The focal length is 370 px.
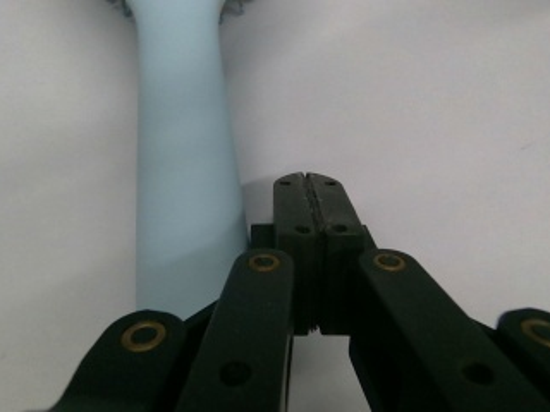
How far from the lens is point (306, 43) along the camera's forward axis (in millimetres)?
130

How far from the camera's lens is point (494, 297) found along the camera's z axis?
0.117 metres

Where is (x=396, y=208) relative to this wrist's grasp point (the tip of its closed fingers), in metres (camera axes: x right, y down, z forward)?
(0.028, -0.007, 0.006)

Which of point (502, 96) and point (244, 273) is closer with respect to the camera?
point (244, 273)

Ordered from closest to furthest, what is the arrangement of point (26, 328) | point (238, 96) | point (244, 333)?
point (244, 333) → point (26, 328) → point (238, 96)

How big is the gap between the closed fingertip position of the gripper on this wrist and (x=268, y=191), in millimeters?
18

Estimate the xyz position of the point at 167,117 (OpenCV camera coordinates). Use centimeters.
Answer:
(-2.7, -2.3, 9.5)

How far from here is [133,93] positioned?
120 mm

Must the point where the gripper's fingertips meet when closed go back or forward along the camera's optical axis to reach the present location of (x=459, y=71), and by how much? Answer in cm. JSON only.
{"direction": "forward", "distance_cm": 2.0}

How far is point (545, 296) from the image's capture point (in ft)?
0.388

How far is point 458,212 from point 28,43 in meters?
0.150

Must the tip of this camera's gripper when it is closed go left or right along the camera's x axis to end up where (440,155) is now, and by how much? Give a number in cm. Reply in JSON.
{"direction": "right", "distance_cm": 4.5}

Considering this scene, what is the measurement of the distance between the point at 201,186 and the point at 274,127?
0.122 feet

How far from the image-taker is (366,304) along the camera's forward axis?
0.063 m

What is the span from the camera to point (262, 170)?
11.8cm

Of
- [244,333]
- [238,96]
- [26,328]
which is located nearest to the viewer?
[244,333]

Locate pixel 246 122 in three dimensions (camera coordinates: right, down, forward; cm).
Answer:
(-0.9, -2.7, 12.1)

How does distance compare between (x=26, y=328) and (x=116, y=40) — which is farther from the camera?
(x=116, y=40)

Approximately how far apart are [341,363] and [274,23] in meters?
0.114

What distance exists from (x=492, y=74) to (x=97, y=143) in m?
0.139

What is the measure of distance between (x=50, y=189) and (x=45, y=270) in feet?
0.078

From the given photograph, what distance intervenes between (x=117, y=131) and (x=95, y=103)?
1.2 cm

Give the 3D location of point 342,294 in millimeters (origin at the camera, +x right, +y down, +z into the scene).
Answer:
(13, 17, 72)

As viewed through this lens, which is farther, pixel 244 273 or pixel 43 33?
pixel 43 33

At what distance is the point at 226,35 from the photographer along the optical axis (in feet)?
0.418

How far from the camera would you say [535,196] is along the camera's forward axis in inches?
4.94

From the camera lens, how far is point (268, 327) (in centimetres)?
5.2
